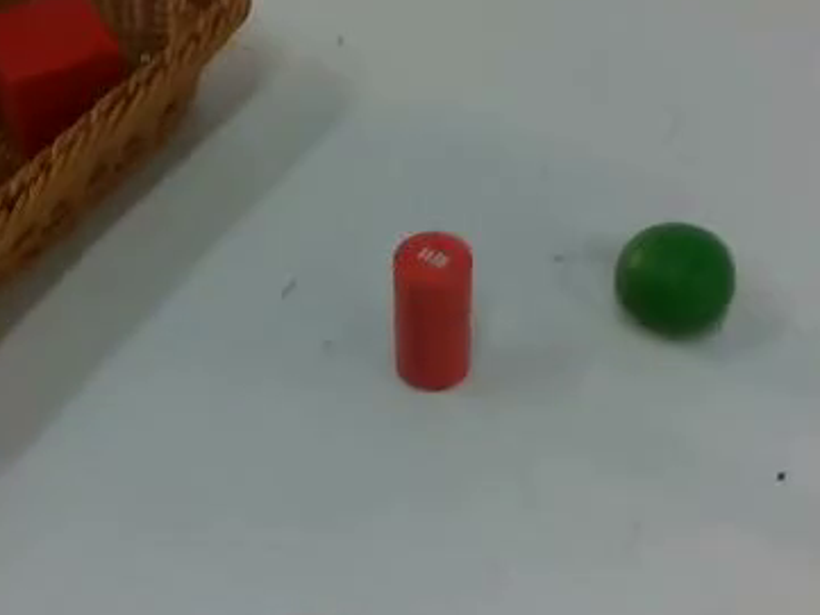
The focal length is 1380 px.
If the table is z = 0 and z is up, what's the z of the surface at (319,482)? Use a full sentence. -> Measured up from the table, the surface at (319,482) is at 0.0 inches.
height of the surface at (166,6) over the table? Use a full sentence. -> Measured up from the table, the surface at (166,6) is at 1.5 inches.
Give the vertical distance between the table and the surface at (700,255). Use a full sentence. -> Relative to the table, the height of the surface at (700,255) is 1.4 inches.
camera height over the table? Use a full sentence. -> The camera is 15.7 inches above the table.
